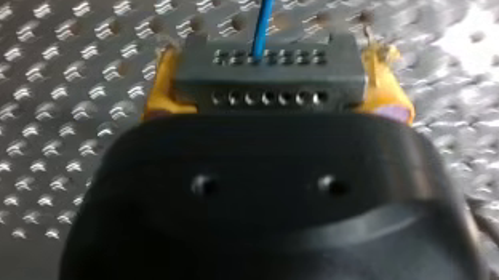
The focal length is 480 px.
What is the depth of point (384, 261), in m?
0.07
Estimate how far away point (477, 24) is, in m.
0.22
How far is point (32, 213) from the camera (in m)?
0.27
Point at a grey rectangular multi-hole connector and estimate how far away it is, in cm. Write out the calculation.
Position in the image: (307, 76)
Endpoints: (174, 74), (363, 72)
Size in the image = sqrt((363 - 174)^2 + (74 - 72)^2) = 189 px
Real size: about 4.8 cm
Depth = focal length * real size / size in the image = 480 * 4.8 / 189 = 12.2 cm
